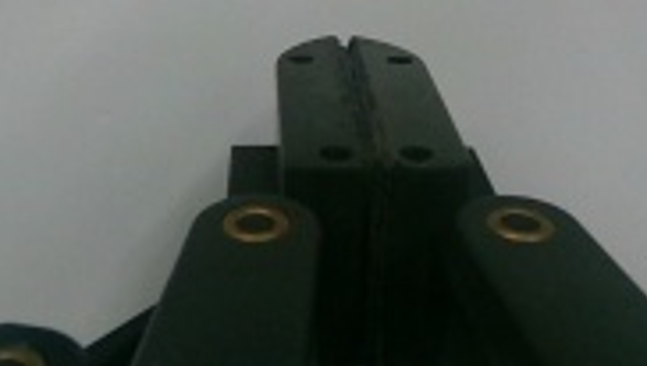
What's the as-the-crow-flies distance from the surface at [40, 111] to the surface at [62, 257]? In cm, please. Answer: Roughly 2.7 cm
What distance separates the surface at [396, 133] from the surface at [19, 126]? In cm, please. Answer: Roughly 7.2 cm
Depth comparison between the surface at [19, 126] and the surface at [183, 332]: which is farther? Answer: The surface at [19, 126]
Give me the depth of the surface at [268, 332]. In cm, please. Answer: Roughly 6.3 cm
